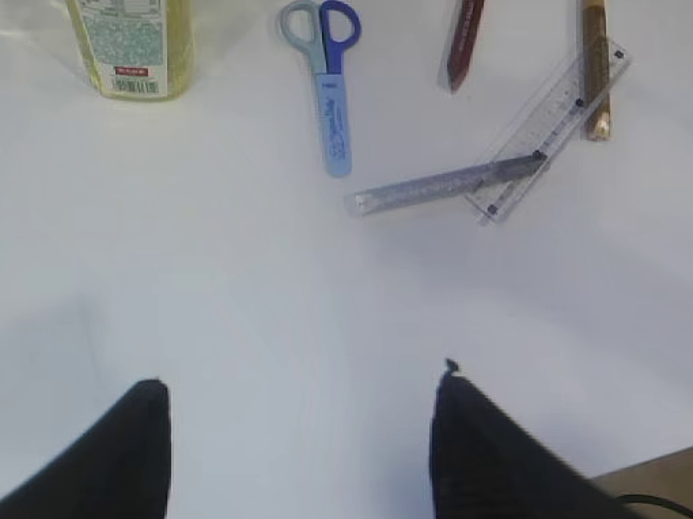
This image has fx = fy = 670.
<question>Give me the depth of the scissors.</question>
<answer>about 43.0 centimetres</answer>
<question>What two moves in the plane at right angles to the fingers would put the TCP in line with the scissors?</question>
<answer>right 1.7 centimetres, up 3.5 centimetres</answer>
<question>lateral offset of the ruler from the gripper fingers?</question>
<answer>right 12.5 centimetres</answer>
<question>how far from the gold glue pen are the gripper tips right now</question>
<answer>about 38.8 centimetres</answer>
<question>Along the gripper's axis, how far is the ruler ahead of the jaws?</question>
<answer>about 30.5 centimetres</answer>
